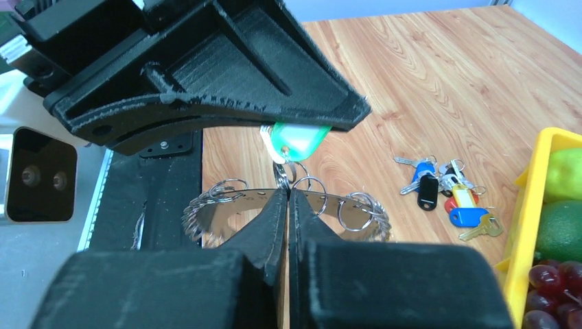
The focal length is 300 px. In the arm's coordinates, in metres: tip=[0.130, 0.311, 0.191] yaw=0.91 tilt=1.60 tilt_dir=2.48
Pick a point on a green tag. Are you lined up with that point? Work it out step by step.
Green tag: at (296, 138)
Where the gripper would land if lowered straight down: (280, 302)
Offset right in the picture: about 0.009 m
Offset up in the picture: about 0.011 m
Picture right, in the arm's axes = (cos(yaw), sin(yaw)) = (cos(0.91), sin(0.91)) = (0.614, 0.790)
Picture up, in the arm's axes = (-sin(yaw), cos(yaw)) = (-0.790, 0.614)
Move = offset right * picture right + offset up * picture up = 0.009 * (0.614, 0.790) + 0.011 * (-0.790, 0.614) = (-0.003, 0.014) m
Target = tip + move = (0.130, 0.311) + (-0.003, 0.014) = (0.127, 0.325) m
Distance to move = sqrt((-0.003)^2 + 0.014^2) = 0.014 m
Lined up (within 0.02 m)? 0.014 < 0.02, so yes
